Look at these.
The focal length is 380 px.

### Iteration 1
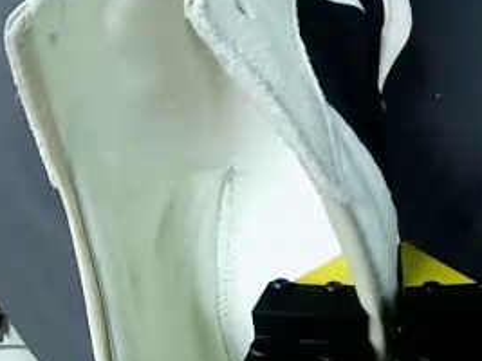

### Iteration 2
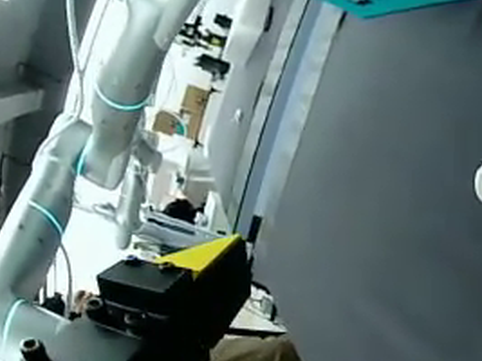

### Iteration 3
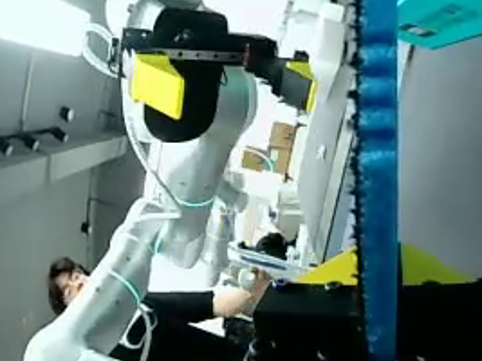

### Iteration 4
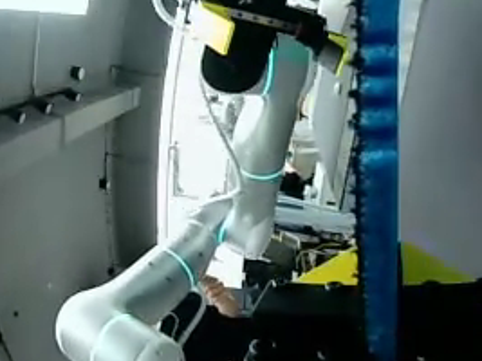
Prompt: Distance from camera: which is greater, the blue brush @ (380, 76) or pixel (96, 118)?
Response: pixel (96, 118)

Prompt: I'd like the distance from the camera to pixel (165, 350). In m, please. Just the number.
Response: 0.482

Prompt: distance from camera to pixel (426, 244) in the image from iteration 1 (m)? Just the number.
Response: 0.205

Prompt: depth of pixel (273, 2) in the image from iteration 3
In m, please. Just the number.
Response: 4.385

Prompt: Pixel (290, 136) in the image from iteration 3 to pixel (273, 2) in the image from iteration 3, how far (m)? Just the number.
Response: 1.686

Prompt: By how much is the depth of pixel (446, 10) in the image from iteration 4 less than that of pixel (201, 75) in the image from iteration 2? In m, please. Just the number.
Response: 3.867

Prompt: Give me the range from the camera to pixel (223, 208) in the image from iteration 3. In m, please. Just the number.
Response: 1.928

